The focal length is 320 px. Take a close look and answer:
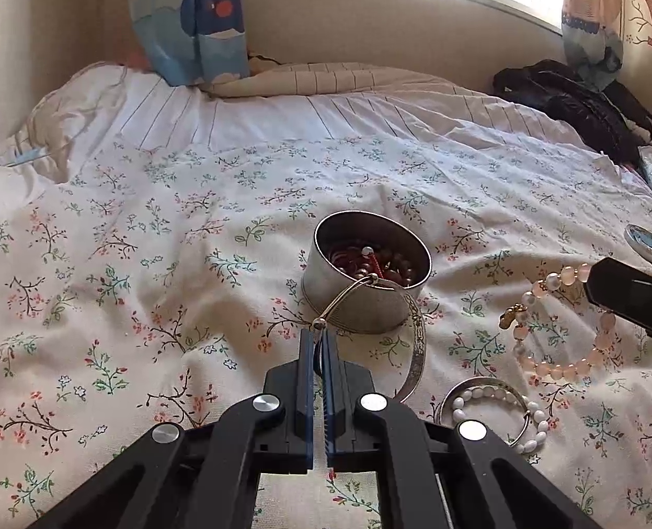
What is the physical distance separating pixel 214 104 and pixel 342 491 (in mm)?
849

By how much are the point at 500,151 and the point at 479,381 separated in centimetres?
54.6

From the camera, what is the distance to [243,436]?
6.6 centimetres

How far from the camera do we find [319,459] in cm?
16.1

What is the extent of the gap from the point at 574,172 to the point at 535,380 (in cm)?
57.0

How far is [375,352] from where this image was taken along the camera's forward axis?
22.8 cm

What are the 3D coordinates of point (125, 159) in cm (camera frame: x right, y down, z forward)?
(-35.8, -18.9, 47.5)

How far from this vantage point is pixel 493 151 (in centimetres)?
57.0

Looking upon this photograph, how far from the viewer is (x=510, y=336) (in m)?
0.233

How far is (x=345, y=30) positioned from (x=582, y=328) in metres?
1.067

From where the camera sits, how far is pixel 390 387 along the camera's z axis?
20.3 cm

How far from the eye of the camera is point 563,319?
0.235 meters

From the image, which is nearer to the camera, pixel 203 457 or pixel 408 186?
pixel 203 457

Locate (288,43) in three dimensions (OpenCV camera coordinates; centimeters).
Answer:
(-11.4, -73.0, 87.7)

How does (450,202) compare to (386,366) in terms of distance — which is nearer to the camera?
(386,366)

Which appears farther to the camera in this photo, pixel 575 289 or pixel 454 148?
pixel 454 148

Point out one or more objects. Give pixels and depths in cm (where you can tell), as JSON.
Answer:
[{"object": "bedspread", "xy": [105, 242], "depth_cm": 26.8}, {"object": "blue curtain", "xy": [189, 2], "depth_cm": 59.5}, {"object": "small round lid", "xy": [647, 243]}, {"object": "striped pillow", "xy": [314, 80], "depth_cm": 78.6}, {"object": "silver bangle", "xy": [411, 336]}, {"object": "round metal tin", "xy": [363, 306], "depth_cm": 22.8}]

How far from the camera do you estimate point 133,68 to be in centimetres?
63.2
